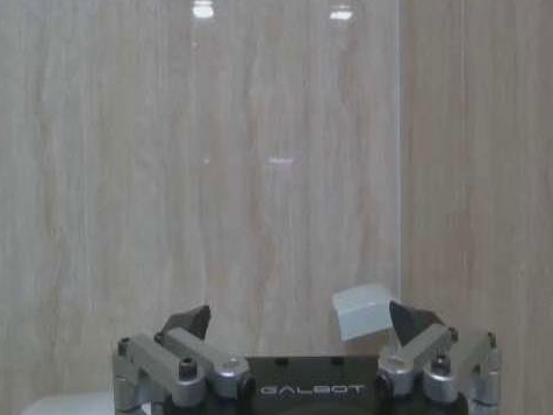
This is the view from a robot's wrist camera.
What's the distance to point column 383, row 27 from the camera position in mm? 753
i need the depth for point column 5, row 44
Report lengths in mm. 740
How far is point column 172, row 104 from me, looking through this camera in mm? 746
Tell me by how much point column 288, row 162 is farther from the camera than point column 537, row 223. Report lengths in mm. 379
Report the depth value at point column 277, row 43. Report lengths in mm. 748
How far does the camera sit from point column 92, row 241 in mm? 751
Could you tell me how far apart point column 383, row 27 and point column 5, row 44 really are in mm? 749
